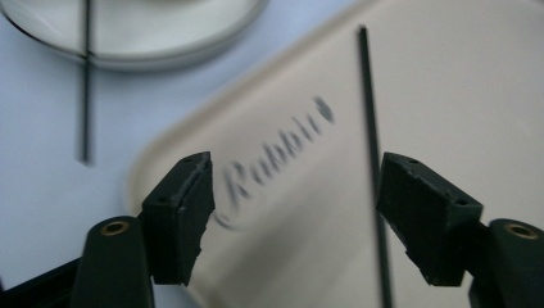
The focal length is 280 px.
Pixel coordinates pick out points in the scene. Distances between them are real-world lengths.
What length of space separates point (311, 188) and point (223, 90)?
3.16 inches

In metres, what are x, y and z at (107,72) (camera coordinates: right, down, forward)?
(-0.112, -0.055, 0.187)

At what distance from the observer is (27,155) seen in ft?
0.51

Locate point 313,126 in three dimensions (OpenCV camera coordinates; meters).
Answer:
(0.027, -0.018, 0.179)

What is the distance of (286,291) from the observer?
135 mm

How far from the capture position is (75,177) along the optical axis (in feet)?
0.50

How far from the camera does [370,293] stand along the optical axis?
0.14 m

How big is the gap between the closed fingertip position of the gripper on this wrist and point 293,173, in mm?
50

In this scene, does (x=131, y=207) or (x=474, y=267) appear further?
(x=131, y=207)

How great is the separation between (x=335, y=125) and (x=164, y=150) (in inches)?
4.17

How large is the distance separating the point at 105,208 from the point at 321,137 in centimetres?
12.9

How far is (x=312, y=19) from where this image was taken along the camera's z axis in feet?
0.75

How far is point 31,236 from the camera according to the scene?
138 mm

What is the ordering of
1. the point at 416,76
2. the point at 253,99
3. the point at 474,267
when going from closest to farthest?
the point at 474,267 < the point at 253,99 < the point at 416,76

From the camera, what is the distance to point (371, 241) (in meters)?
0.15

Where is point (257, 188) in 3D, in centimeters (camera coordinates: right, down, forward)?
(-0.8, 1.9, 15.8)

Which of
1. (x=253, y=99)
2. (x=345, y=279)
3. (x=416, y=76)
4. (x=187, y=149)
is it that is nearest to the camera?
(x=345, y=279)

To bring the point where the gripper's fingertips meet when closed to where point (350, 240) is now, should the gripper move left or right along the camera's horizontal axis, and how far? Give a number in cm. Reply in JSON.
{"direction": "right", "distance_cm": 3.2}

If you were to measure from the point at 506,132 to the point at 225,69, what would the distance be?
0.20 m

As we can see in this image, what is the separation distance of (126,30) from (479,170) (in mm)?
254

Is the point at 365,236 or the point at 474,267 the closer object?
the point at 474,267

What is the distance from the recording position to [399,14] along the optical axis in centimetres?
23.8

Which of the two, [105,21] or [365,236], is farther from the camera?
[105,21]

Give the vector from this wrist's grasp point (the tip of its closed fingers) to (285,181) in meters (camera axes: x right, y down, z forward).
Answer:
(-0.002, 0.008, 0.047)

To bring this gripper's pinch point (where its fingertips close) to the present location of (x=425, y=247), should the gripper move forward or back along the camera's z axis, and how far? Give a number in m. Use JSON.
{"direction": "back", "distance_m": 0.037}

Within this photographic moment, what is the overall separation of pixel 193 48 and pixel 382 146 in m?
0.13

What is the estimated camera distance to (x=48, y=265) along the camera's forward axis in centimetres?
13.3
